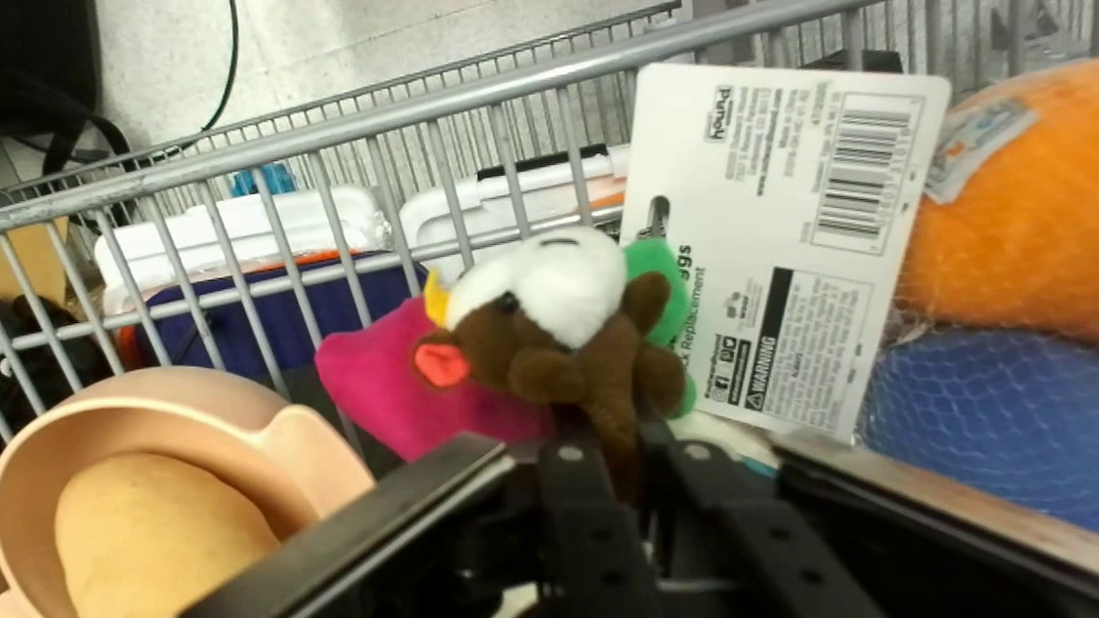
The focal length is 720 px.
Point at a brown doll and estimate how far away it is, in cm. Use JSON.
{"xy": [541, 318], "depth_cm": 16.7}
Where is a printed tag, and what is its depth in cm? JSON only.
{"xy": [780, 154], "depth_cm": 19.0}
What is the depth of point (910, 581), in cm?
10.4
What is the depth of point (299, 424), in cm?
21.0
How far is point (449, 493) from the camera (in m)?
0.112
